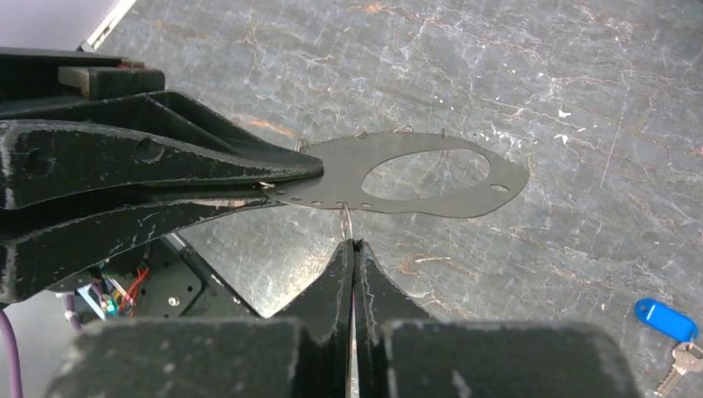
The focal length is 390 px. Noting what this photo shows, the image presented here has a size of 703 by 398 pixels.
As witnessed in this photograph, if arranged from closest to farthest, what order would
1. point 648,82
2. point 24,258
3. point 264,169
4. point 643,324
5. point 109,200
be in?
point 24,258, point 109,200, point 264,169, point 643,324, point 648,82

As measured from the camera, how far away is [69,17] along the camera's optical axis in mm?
534

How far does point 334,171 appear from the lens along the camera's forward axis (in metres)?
0.194

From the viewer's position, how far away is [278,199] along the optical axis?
0.559ft

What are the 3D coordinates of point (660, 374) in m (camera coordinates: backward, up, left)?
(-0.325, -0.151, -0.266)

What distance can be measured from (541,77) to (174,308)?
1.467 ft

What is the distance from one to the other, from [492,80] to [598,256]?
0.646 ft

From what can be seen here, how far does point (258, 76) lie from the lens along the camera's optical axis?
1.475ft

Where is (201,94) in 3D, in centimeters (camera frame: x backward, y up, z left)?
(-46.1, 12.2, 17.6)

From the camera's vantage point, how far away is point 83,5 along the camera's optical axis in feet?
1.760

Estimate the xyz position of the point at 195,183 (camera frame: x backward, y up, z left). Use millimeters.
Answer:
(-149, 6, 59)

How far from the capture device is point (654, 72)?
36.5 centimetres

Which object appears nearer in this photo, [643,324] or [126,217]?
[126,217]

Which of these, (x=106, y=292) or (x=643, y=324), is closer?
(x=643, y=324)

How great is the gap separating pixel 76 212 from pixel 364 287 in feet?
0.304

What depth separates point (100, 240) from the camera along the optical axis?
5.05 inches

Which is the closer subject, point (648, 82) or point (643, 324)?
point (643, 324)

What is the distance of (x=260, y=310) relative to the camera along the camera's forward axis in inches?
15.94

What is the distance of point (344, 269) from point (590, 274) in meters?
0.327

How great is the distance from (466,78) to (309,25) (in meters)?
0.187

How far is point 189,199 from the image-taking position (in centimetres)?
14.9

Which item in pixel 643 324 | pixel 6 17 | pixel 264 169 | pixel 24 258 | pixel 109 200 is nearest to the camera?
pixel 24 258
